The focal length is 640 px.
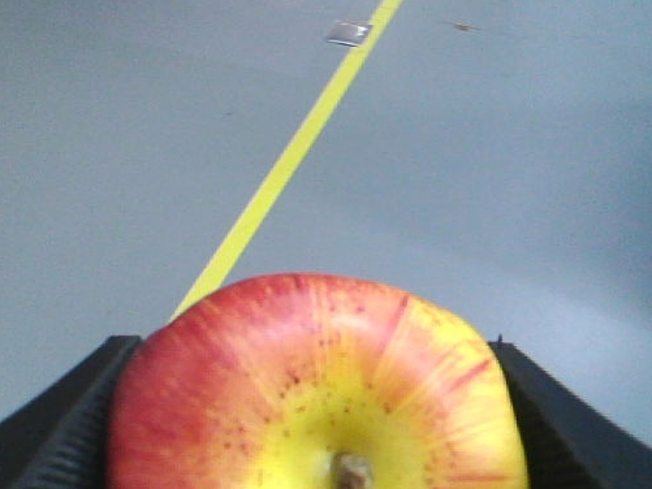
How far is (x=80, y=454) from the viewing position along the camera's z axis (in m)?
0.09

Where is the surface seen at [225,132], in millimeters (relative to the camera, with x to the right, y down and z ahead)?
(-267, -301, 1707)

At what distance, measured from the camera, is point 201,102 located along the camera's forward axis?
5.874ft

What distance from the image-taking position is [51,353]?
1329 millimetres

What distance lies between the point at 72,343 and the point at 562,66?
1424mm

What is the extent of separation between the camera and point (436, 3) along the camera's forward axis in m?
2.00

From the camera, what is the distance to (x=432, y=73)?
5.887 ft

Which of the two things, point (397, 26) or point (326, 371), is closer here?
point (326, 371)

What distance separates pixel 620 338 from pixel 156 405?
130.9 centimetres

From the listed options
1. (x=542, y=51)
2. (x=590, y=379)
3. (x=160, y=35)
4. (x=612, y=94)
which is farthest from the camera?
(x=160, y=35)

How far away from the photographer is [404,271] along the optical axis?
1.39m

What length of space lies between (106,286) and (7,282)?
0.23 meters

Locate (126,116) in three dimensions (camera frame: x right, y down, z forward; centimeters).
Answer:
(-55.2, -35.7, 177.5)

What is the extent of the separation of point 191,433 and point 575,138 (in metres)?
1.65

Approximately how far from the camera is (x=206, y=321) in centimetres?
10.4

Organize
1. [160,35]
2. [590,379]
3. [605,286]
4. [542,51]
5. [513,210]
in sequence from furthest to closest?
[160,35], [542,51], [513,210], [605,286], [590,379]

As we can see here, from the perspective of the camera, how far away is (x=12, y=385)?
4.238 ft

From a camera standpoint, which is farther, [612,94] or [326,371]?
[612,94]

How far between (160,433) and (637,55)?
196.8cm

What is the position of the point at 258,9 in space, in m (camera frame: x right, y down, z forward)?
(-0.218, -0.760, 2.060)

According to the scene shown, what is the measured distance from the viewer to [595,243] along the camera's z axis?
139.8 centimetres

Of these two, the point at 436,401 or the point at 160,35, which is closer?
the point at 436,401

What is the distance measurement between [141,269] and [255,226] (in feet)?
0.90
